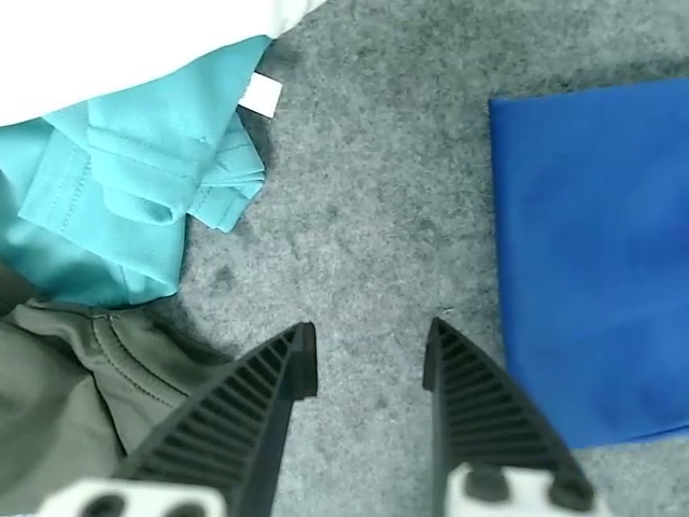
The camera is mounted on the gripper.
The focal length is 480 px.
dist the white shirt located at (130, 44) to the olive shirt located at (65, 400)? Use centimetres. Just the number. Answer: 15.7
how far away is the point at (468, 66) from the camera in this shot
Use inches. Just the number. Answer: 8.3
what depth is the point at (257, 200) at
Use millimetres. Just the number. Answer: 226
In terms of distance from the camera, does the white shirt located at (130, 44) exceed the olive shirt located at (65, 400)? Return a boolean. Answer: false
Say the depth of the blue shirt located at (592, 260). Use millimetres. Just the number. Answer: 226
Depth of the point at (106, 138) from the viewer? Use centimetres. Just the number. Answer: 16.9
